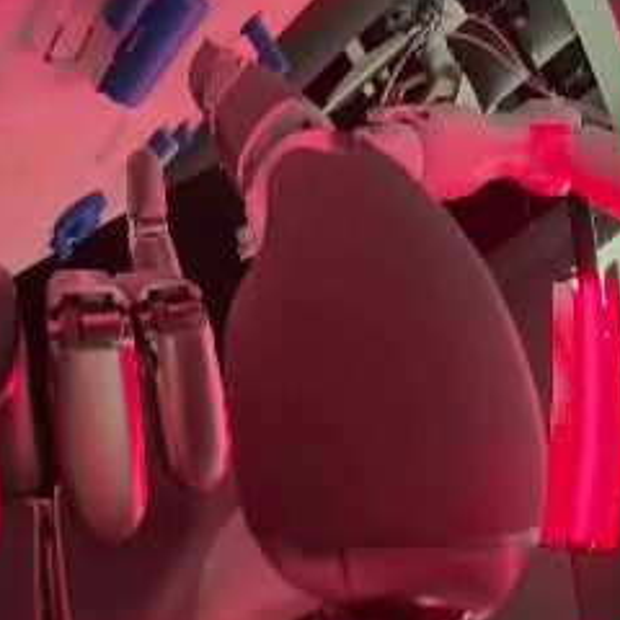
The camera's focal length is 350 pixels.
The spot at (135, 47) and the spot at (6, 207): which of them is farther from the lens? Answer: The spot at (6, 207)
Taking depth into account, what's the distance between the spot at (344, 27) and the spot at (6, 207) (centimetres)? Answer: Around 51.8 centimeters
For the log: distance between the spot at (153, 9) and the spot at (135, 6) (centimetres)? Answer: Around 1.5 centimeters
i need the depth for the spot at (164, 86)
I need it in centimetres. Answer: Around 21.3 centimeters
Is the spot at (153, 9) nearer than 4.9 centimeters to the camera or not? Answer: No
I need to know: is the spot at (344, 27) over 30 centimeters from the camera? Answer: Yes
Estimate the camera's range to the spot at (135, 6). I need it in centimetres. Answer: Around 10.0 centimeters
